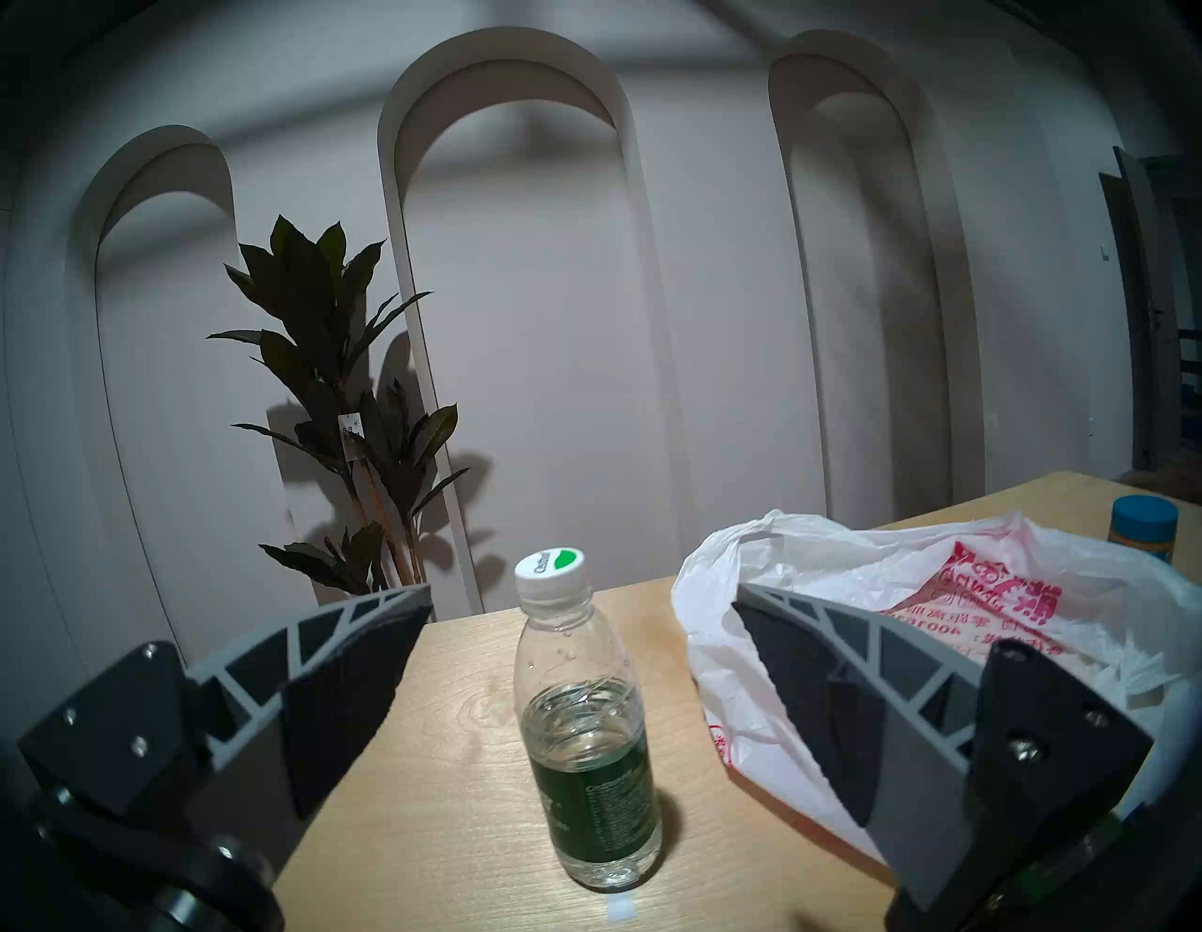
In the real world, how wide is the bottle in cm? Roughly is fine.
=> 6
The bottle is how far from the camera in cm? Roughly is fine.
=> 19
